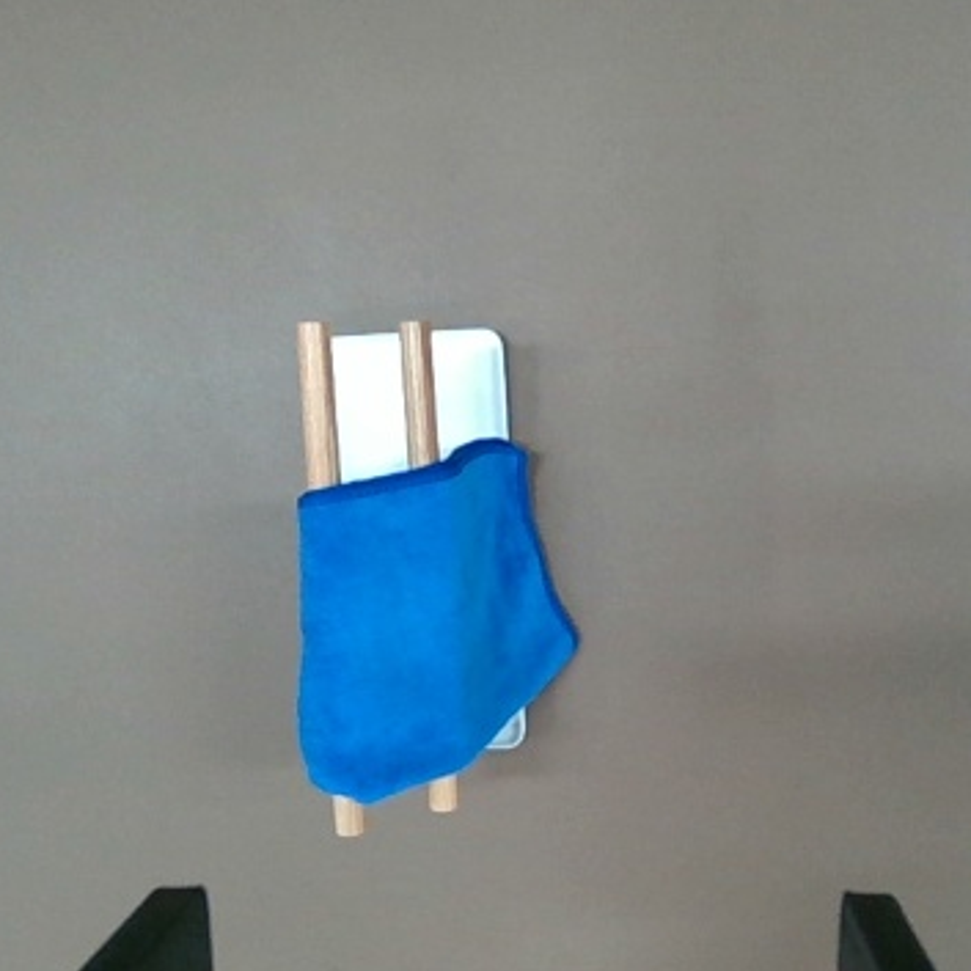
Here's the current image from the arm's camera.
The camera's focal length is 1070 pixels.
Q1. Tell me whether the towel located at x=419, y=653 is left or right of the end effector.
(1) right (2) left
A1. 2

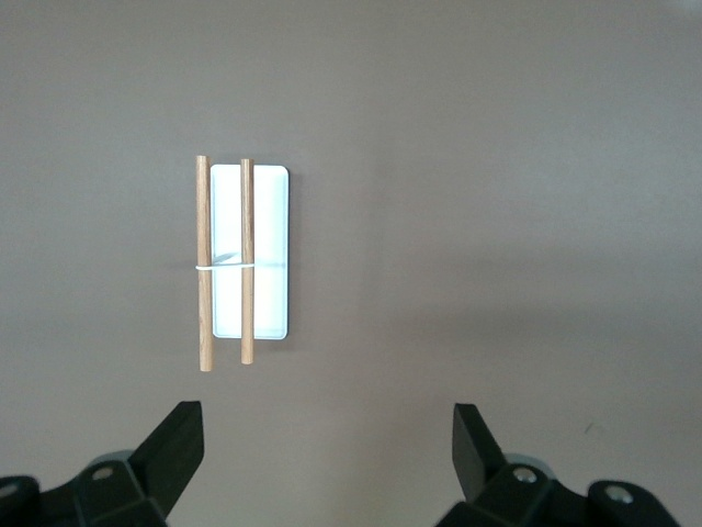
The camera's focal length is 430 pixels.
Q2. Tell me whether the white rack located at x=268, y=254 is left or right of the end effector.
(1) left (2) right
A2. 1

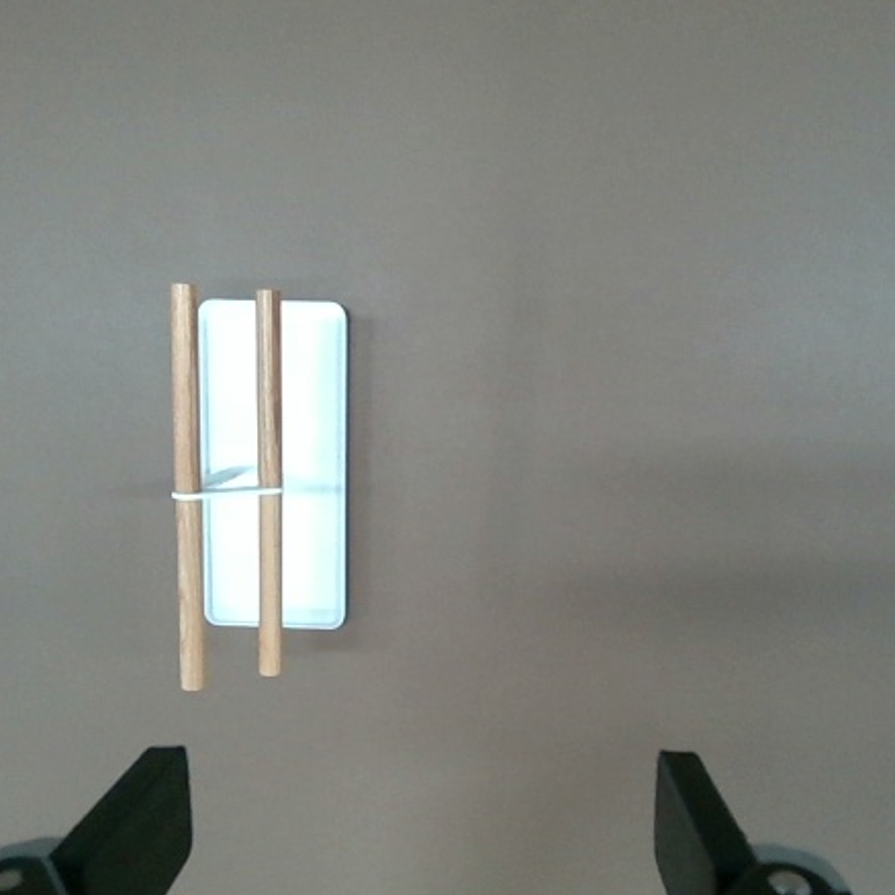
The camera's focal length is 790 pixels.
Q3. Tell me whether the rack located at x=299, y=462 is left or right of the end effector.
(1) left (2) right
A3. 1

